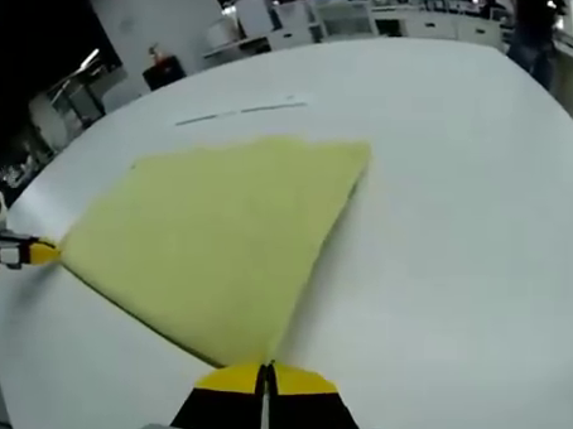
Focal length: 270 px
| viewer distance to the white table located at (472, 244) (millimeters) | 142 |
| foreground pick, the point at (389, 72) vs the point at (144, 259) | point at (144, 259) |
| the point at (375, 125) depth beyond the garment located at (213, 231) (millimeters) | 67 |
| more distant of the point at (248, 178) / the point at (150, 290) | point at (248, 178) |
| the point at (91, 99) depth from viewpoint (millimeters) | 4001 |
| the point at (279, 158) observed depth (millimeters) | 265 |
